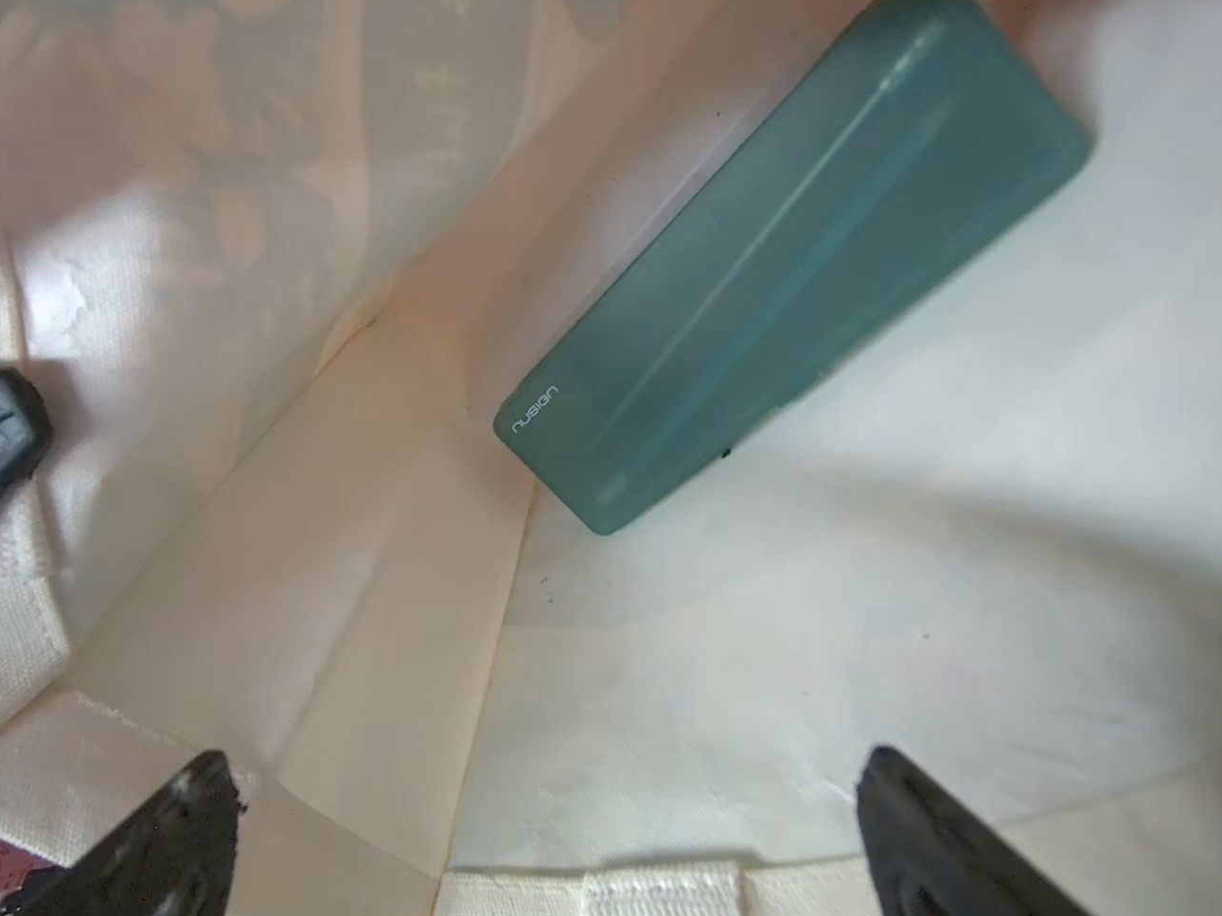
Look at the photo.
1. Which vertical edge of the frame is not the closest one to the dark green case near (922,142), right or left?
Left.
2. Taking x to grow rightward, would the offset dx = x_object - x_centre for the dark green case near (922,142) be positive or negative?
Positive.
